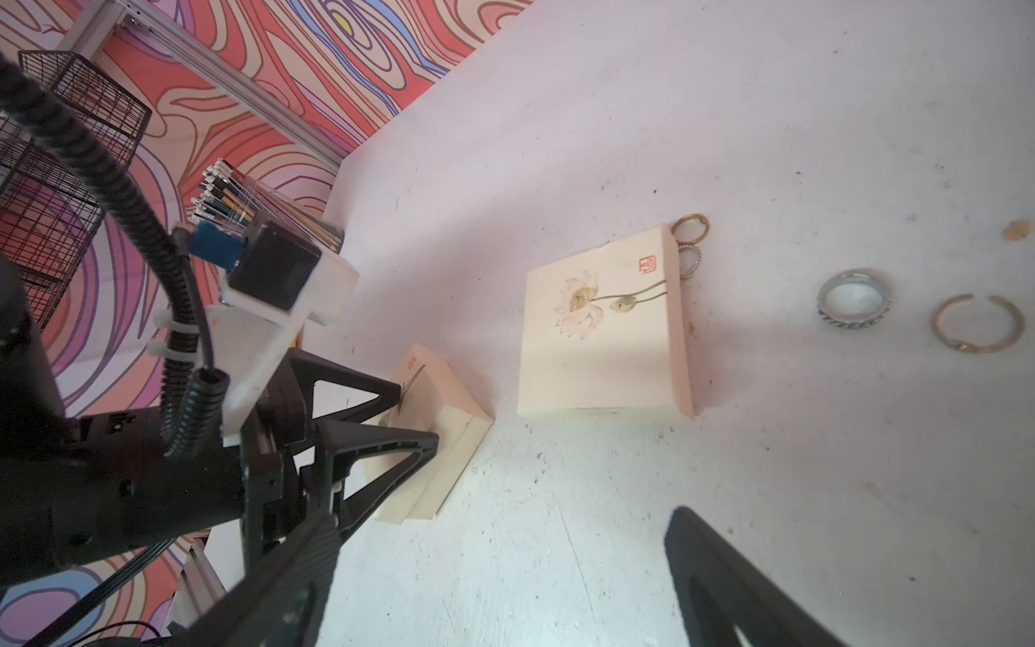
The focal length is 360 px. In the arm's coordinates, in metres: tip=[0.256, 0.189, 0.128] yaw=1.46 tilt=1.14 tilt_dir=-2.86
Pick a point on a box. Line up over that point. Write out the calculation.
Box: pixel (601, 342)
Where the gripper would land: (661, 540)
Error right in the image ≈ 0.001 m
Error up in the image ≈ 0.086 m
Image right, in the arm's axes = (cos(yaw), sin(yaw)) = (cos(1.46), sin(1.46)) = (0.111, 0.994)
Image up, in the arm's axes = (-sin(yaw), cos(yaw)) = (-0.994, 0.111)
Move = error right · image right + error up · image up = 0.001 · (0.111, 0.994) + 0.086 · (-0.994, 0.111) = (-0.085, 0.011) m
New position = tip + move = (0.256, 0.189) + (-0.085, 0.011) = (0.171, 0.200) m
Distance to move = √((-0.085)² + 0.011²) = 0.086 m
Lined up to begin with (within 0.02 m)? 0.086 ≥ 0.02, so no
